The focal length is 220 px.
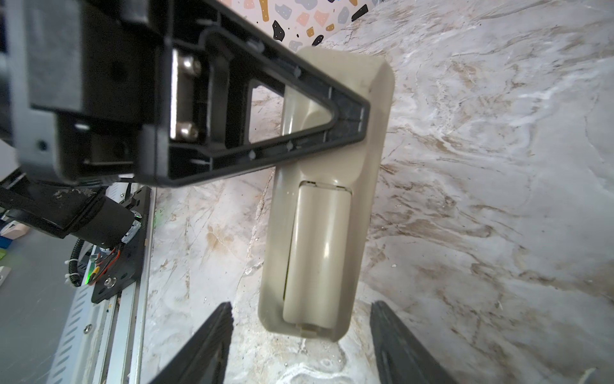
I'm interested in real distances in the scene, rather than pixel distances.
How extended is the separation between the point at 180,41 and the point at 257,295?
0.210 meters

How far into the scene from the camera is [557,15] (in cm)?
30.2

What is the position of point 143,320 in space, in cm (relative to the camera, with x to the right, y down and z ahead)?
(-18.8, 14.5, 25.5)

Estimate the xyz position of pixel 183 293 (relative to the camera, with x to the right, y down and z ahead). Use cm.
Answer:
(-14.0, 11.5, 25.6)

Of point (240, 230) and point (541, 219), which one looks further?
point (240, 230)

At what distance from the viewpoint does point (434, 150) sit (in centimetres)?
24.5

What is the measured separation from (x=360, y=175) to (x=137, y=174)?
8.7cm

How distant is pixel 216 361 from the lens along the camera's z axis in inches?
3.10

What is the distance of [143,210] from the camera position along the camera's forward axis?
37.6cm

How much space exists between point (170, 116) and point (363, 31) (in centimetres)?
57.1

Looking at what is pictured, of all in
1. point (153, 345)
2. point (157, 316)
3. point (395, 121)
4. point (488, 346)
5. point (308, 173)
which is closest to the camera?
point (308, 173)

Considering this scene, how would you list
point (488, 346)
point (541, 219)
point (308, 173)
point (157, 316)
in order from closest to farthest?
1. point (308, 173)
2. point (488, 346)
3. point (541, 219)
4. point (157, 316)

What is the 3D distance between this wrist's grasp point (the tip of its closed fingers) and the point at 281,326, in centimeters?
1.8

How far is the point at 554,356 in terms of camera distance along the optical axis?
13.0cm

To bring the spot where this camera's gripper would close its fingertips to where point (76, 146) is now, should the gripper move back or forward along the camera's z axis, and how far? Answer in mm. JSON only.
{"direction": "back", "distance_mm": 31}

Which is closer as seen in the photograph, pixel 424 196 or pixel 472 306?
pixel 472 306

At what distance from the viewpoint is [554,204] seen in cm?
17.5

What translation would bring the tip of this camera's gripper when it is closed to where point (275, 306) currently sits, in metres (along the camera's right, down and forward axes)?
(-0.011, 0.002, 0.008)

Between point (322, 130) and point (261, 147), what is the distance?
0.025 meters

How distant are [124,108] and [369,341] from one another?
198 millimetres

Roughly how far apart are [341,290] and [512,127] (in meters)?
0.262

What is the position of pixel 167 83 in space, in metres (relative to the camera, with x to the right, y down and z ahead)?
(-0.045, -0.033, 0.073)

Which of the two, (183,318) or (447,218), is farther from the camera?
(183,318)

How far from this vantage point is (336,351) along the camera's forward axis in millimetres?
170

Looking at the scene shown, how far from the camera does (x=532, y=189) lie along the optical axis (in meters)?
0.187

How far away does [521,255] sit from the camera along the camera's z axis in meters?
0.164

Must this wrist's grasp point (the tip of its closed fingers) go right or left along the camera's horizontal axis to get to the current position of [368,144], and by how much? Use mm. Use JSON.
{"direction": "right", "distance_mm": 30}
